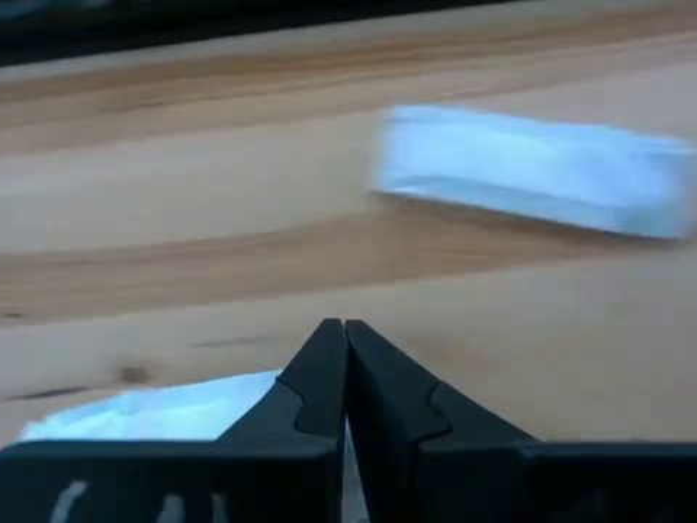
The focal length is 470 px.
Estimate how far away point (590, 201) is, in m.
0.134
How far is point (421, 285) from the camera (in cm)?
13.2
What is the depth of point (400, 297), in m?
0.131
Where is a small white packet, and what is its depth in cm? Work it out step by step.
Pixel: (594, 176)
Endpoints: (380, 139), (696, 194)
Size in the image = √((696 − 380)² + (194 − 139)²) = 321 px
Real size ≈ 9.4 cm
Distance from the camera = focal length × real size ÷ size in the image = 470 × 9.4 ÷ 321 = 13.8 cm
